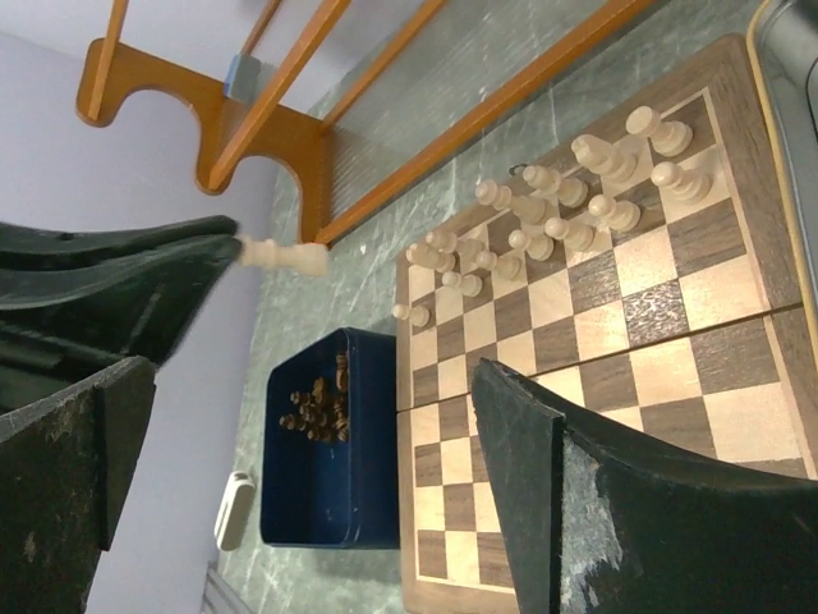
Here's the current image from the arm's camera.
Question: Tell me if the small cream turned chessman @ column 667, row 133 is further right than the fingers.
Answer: Yep.

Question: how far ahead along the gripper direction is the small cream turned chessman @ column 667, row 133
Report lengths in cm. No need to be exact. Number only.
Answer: 16

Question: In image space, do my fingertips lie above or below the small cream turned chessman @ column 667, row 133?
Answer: Below.

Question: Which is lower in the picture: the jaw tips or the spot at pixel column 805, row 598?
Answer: The spot at pixel column 805, row 598.

